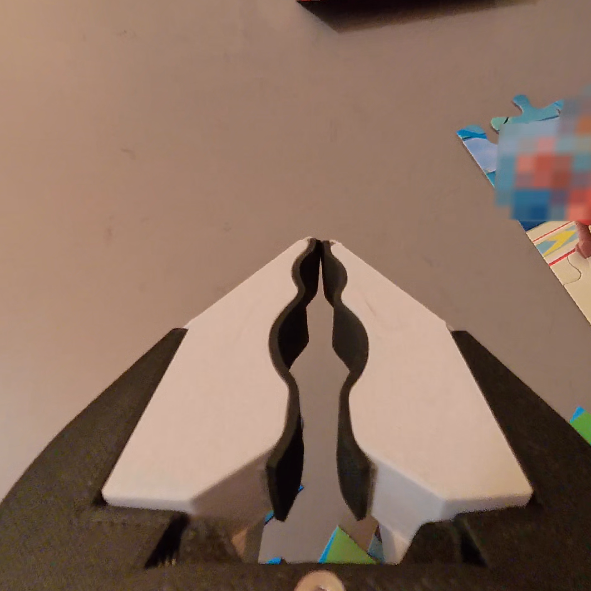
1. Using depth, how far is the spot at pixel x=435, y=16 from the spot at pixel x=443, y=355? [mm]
336
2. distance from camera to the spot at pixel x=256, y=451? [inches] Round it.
3
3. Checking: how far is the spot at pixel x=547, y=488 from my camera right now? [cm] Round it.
6
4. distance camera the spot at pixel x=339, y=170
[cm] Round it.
26
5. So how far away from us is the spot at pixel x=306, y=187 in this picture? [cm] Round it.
26
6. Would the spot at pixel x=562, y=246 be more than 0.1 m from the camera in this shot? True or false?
true
